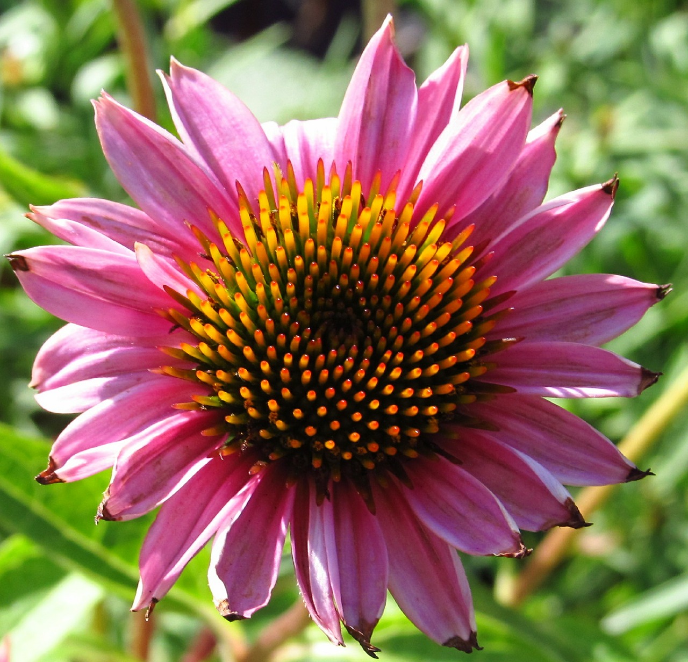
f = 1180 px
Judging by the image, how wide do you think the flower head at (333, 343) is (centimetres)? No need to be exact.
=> 7 centimetres
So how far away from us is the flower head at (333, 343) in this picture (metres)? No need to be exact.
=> 0.13 metres
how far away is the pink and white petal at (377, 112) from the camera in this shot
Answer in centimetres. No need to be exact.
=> 13 centimetres
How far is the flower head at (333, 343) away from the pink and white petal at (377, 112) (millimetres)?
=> 26 millimetres
